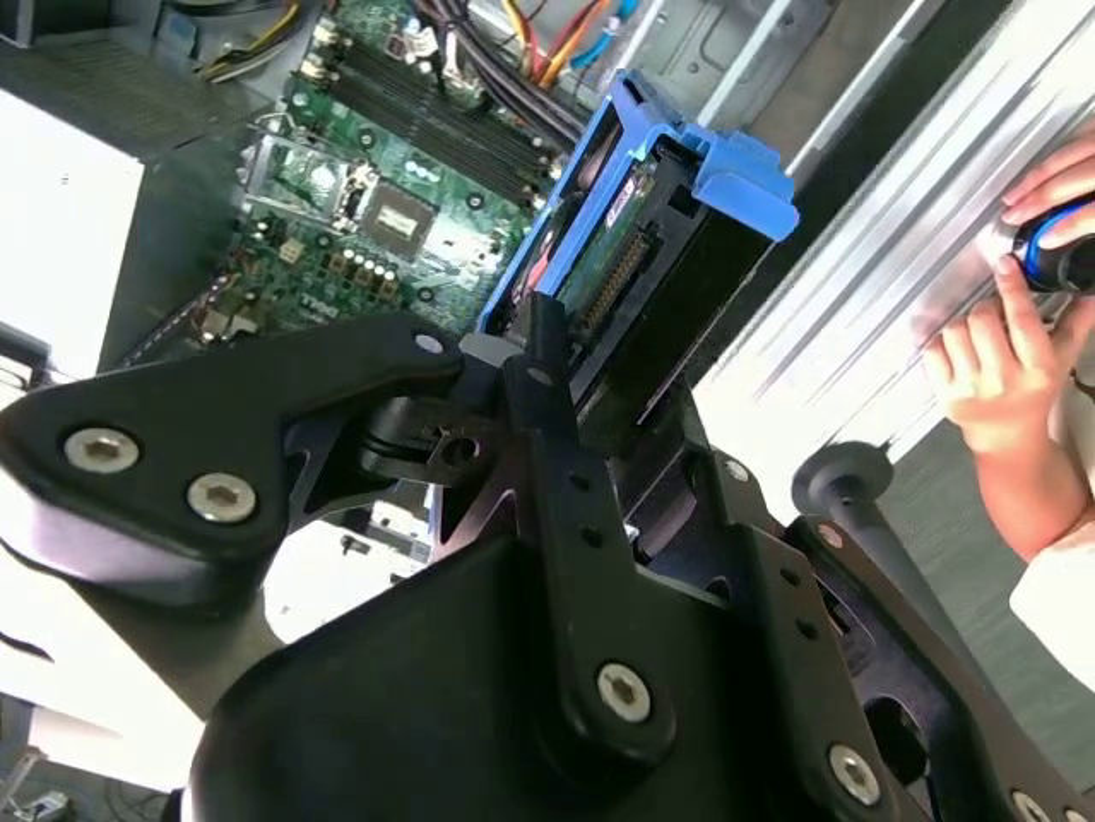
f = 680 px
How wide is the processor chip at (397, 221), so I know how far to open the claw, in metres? 0.041 metres
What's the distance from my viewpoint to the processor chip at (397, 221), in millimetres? 437 millimetres
